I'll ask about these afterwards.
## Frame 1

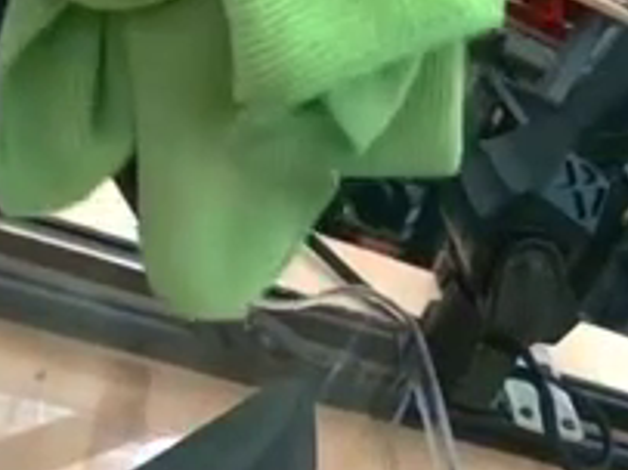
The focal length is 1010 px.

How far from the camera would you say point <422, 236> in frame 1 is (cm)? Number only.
56.5
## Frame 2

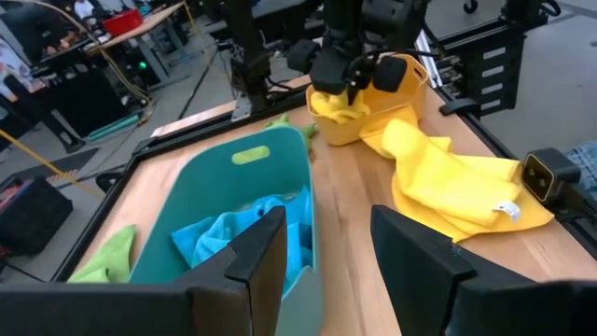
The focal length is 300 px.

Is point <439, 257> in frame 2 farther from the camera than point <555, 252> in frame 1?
no
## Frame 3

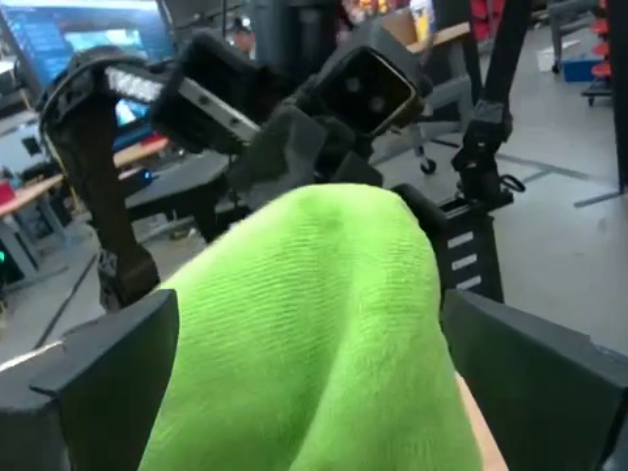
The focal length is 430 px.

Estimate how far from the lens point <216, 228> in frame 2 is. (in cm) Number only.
36.5
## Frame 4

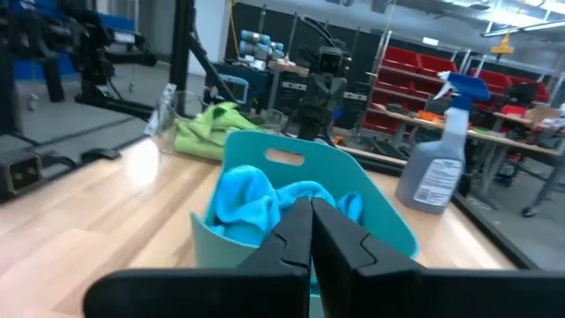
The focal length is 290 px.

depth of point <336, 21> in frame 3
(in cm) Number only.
27.3
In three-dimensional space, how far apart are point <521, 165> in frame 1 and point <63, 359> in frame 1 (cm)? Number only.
24.7
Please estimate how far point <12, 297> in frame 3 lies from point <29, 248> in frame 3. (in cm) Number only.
84.3
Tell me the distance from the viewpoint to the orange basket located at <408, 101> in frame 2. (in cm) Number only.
51.8
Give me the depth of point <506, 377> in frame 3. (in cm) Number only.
8.8
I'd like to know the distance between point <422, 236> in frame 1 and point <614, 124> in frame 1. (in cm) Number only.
12.5
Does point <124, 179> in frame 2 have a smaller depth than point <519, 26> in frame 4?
yes
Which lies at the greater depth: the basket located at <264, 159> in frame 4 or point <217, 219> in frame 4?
basket located at <264, 159> in frame 4
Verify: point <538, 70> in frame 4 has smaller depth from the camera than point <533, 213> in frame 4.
no
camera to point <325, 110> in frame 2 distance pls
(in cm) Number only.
51.2
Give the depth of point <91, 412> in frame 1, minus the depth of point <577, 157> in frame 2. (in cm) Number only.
-7.7
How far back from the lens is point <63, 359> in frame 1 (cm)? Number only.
50.6
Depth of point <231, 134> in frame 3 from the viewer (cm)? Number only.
23.5
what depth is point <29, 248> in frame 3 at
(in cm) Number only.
474.0
